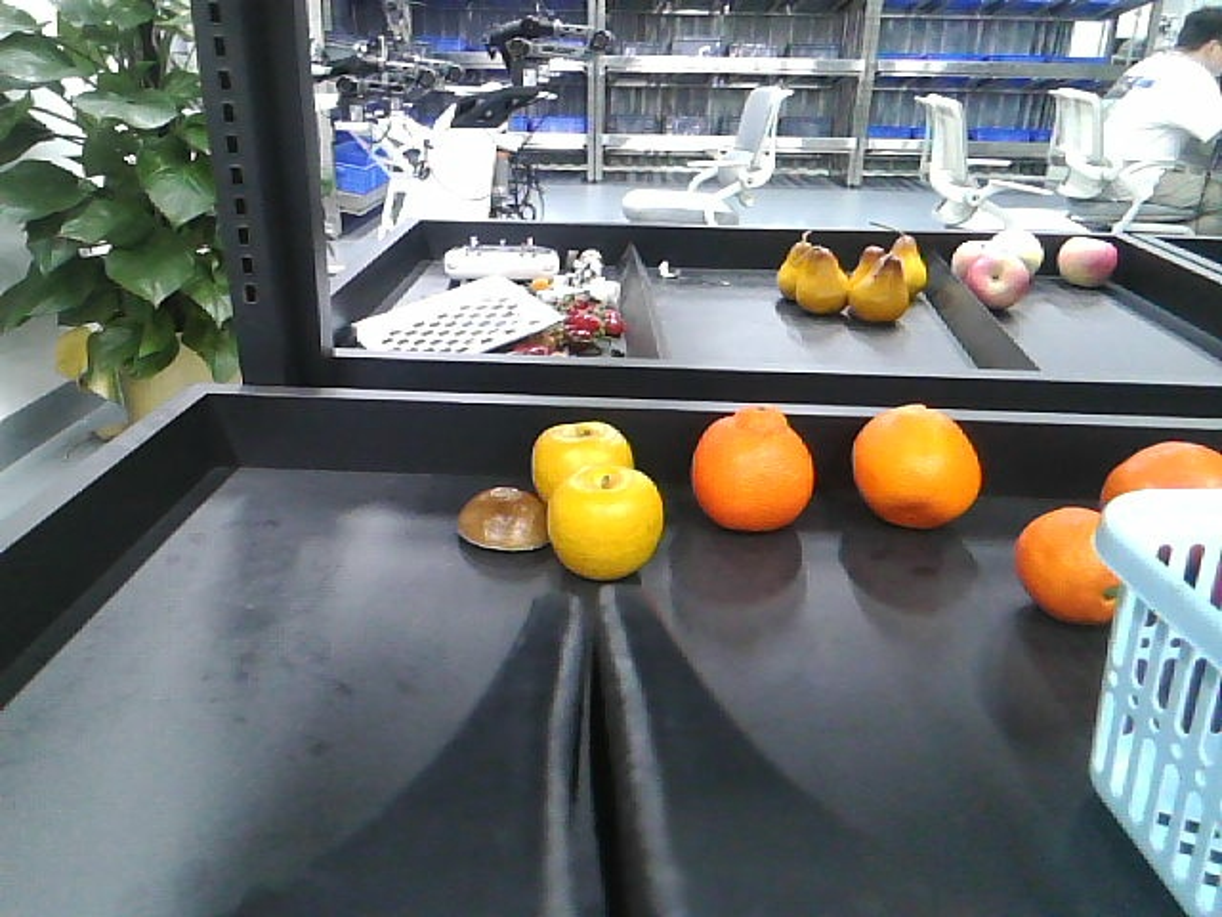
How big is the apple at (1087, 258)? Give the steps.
Actual size ≈ 7.3 cm
Endpoints: (1084, 284), (1090, 237)
Size in pixels = sqrt((1090 - 1084)^2 + (284 - 237)^2) = 47 px
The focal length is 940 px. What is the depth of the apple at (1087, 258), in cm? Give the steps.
Distance = focal length * actual size / size in pixels = 940 * 7.3 / 47 = 146.0 cm
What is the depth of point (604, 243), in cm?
159.7
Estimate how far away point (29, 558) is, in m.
0.618
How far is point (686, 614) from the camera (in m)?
0.659
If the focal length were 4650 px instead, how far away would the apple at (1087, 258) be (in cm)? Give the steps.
Distance = focal length * actual size / size in pixels = 4650 * 7.3 / 47 = 722.2 cm
